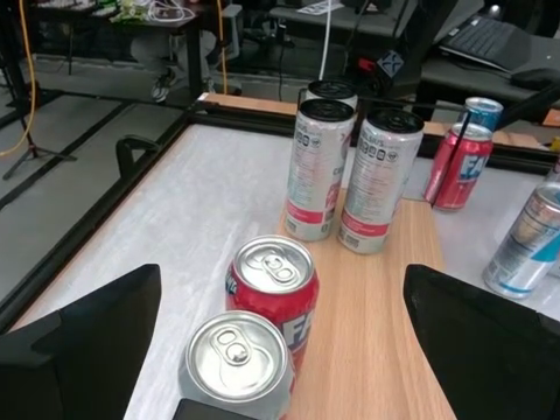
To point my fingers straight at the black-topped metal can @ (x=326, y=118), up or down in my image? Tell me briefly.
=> That's a move up.
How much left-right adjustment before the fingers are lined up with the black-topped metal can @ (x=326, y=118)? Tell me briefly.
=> Close to 2.6 inches to the right.
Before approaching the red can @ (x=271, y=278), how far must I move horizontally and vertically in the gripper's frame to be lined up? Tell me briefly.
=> Shift 0.3 inches to the right and 2.7 inches down.
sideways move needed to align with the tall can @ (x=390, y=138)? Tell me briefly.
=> From here, 4.7 inches to the right.
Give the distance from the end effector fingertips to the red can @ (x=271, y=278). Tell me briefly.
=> Around 5.4 inches, I'd say.
